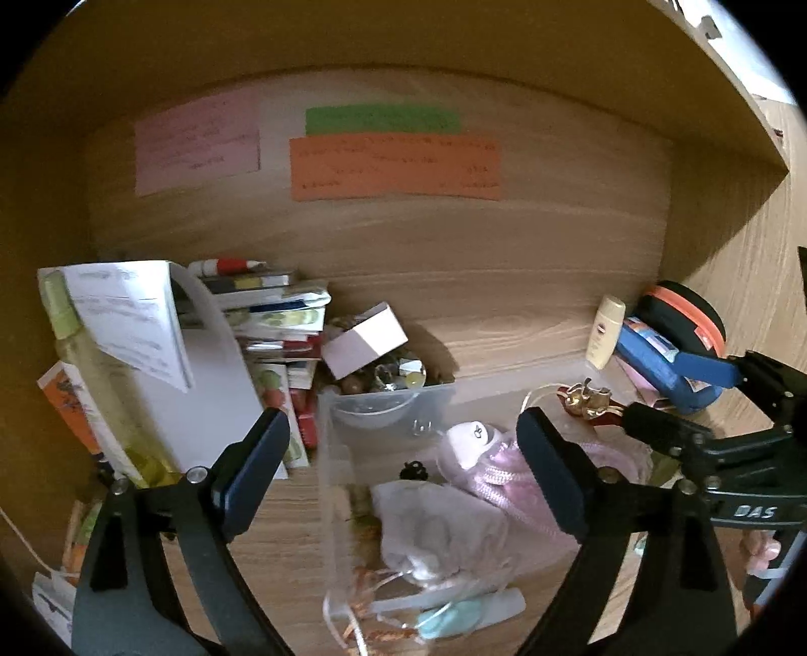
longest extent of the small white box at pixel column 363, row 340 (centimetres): 7.2
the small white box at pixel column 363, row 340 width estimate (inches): 1.4
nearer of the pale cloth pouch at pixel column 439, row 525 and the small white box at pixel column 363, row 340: pale cloth pouch
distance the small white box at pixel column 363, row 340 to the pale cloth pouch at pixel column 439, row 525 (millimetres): 158
